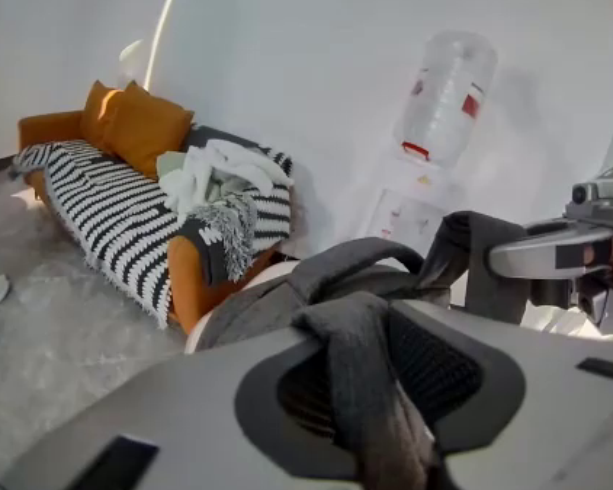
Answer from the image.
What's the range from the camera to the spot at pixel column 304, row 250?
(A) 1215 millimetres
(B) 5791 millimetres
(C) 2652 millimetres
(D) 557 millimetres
(A) 1215 millimetres
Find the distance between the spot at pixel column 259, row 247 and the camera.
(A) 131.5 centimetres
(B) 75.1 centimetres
(B) 75.1 centimetres
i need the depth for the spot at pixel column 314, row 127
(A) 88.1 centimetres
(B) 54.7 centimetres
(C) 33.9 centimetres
(A) 88.1 centimetres
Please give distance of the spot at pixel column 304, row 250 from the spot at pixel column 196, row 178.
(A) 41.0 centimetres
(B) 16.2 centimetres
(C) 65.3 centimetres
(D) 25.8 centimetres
(C) 65.3 centimetres
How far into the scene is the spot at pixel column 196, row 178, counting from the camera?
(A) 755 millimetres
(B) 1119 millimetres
(A) 755 millimetres
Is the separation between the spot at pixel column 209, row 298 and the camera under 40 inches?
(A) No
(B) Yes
(B) Yes
